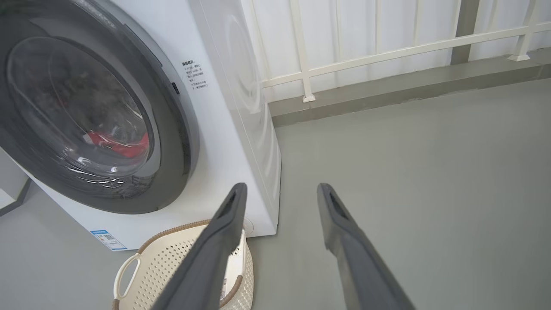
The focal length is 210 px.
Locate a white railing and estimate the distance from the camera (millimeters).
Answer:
(389, 56), 1116 millimeters

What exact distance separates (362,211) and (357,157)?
280 millimetres

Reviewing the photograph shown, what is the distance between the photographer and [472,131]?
30.40 inches

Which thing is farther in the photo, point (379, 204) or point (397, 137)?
point (397, 137)

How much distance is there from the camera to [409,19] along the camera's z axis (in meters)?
1.036

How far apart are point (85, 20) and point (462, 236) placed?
2.691 ft

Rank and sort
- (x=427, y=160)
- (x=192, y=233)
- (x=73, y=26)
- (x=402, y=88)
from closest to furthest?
(x=73, y=26)
(x=192, y=233)
(x=427, y=160)
(x=402, y=88)

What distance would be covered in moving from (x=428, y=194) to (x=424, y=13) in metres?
1.000

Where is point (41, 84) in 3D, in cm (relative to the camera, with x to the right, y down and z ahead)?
(-49.6, -19.0, 41.9)

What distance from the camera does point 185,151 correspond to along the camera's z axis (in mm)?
391

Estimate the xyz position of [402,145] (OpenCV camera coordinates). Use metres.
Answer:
(0.494, -0.110, 0.816)

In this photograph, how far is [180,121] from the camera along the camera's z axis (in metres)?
0.358

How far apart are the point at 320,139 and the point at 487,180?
608mm

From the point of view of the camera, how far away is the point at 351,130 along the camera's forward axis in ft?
3.314

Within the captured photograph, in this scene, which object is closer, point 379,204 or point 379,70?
point 379,204

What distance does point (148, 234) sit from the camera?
2.065ft

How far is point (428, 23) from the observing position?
3.406ft

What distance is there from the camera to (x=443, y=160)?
69.5cm
